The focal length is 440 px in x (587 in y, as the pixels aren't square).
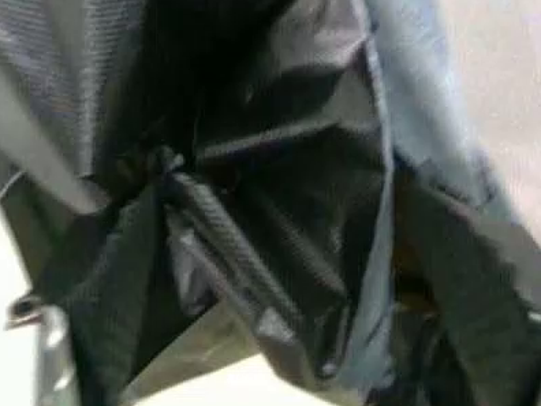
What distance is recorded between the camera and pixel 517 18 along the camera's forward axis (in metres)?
0.467

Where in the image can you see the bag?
(220, 151)

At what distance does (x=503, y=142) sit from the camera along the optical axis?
0.547 metres

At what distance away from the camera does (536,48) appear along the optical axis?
1.530 feet

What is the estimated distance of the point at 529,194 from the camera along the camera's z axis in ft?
1.812
